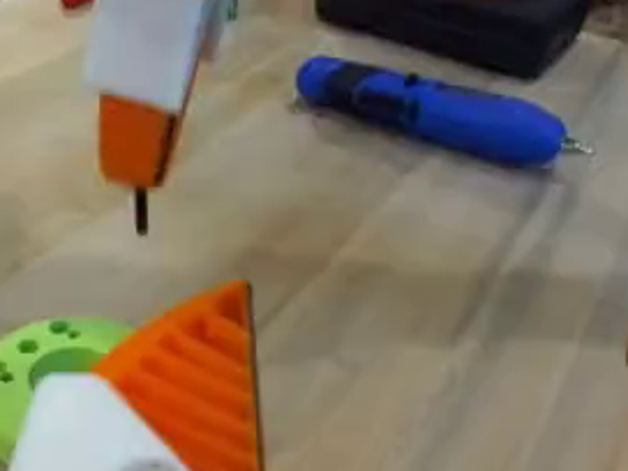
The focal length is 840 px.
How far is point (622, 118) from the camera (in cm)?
71.4
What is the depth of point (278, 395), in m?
0.407
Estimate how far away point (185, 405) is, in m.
0.171
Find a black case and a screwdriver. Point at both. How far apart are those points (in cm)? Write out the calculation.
Black case: pixel (495, 26), depth ≈ 74.3 cm
Screwdriver: pixel (495, 128), depth ≈ 60.2 cm
Gap across the image ≈ 12.2 cm
Depth gap = 74.3 - 60.2 = 14.1 cm
Total distance = √(gap across the image² + depth gap²) = √(12.2² + 14.1²) = 18.6 cm
